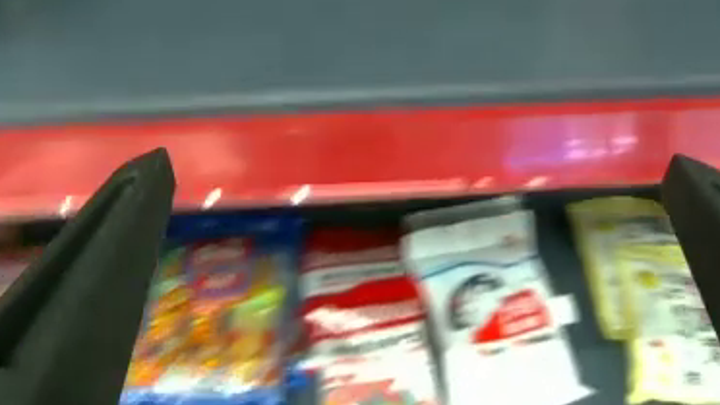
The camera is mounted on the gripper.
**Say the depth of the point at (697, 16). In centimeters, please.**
33.4 centimeters.

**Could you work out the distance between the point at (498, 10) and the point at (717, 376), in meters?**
0.473 meters.

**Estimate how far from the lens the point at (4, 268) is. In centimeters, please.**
71.2 centimeters.

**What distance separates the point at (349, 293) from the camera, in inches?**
26.0 inches.

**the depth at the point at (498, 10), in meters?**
0.343 meters.

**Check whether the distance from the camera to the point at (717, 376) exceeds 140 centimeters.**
No.

